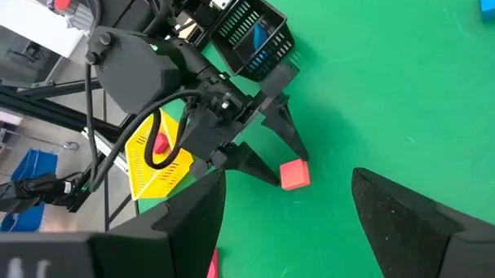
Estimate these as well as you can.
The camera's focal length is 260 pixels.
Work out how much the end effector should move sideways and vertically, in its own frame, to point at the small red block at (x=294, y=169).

right: 3 cm, down: 9 cm

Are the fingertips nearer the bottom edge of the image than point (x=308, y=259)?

no

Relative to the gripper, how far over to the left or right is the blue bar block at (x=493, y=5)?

right: 20 cm

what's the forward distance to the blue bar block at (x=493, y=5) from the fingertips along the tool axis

17 cm

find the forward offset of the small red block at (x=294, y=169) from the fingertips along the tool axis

18 cm

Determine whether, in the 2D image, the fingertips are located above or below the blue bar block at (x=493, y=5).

below

